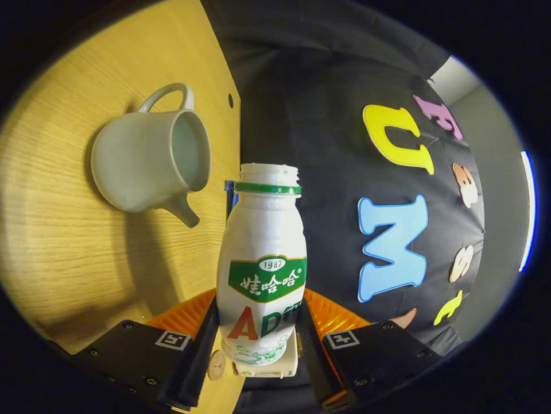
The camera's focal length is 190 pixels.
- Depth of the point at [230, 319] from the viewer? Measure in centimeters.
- About 8.9 centimeters from the camera.
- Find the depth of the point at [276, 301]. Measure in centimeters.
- 8.5 centimeters from the camera.
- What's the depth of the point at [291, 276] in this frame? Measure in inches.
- About 3.4 inches from the camera.
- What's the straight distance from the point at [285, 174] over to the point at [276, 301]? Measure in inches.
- Around 2.9 inches.
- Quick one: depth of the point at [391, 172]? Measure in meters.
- Around 0.464 meters.
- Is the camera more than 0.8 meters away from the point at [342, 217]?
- No.
